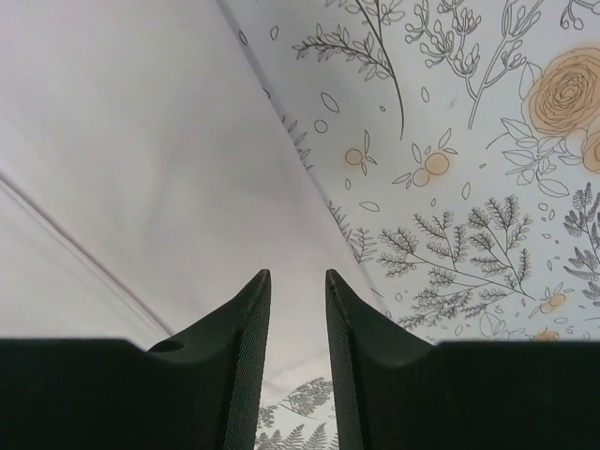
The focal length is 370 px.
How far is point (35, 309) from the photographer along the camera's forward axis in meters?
0.217

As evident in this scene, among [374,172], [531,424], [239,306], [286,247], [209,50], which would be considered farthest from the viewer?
[286,247]

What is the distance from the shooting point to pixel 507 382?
3.1 cm

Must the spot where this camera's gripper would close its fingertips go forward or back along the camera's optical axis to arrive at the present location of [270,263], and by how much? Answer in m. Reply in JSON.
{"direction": "forward", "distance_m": 0.059}

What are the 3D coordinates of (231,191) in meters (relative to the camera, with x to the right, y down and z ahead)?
(-0.034, -0.019, 0.184)

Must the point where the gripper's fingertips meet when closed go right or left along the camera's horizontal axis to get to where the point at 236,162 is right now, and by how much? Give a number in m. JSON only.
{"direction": "left", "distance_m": 0.029}

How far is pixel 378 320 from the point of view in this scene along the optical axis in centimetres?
9.2

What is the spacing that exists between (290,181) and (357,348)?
121 millimetres

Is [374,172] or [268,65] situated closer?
[268,65]

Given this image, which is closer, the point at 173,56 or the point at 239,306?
the point at 239,306

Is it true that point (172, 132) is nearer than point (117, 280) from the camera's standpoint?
Yes

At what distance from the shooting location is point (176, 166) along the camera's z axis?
0.574ft

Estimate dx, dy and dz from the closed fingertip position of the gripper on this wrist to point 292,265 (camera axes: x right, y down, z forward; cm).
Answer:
(-0.3, 0.2, 6.1)

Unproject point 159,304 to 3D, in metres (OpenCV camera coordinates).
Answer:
(-0.084, 0.045, 0.220)

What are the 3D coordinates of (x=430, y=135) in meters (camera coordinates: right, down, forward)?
(0.062, -0.045, 0.174)

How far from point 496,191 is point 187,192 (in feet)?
0.523

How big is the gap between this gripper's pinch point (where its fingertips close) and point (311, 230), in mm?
53

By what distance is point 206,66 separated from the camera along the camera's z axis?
0.501 ft

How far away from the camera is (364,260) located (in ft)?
0.693

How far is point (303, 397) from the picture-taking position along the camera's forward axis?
0.278 m

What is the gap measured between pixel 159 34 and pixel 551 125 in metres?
0.181

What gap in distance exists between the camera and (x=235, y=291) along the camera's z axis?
0.716ft

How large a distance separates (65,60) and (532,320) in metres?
0.300

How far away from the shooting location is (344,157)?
7.00 inches

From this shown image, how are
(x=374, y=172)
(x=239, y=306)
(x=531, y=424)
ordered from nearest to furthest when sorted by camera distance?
(x=531, y=424) → (x=239, y=306) → (x=374, y=172)

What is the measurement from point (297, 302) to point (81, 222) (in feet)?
0.416

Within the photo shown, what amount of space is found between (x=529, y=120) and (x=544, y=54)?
2.9cm
